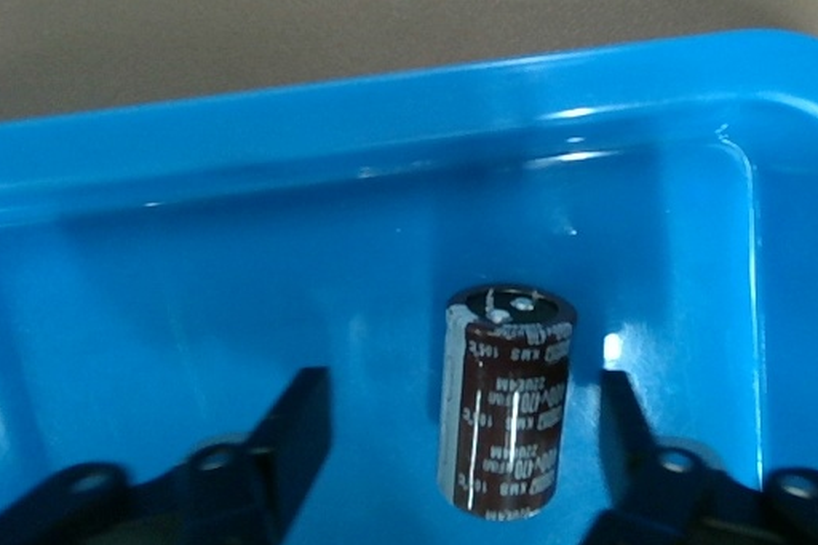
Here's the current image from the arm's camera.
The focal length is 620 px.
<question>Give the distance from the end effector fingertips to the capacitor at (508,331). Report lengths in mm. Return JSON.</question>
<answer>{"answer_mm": 46}</answer>
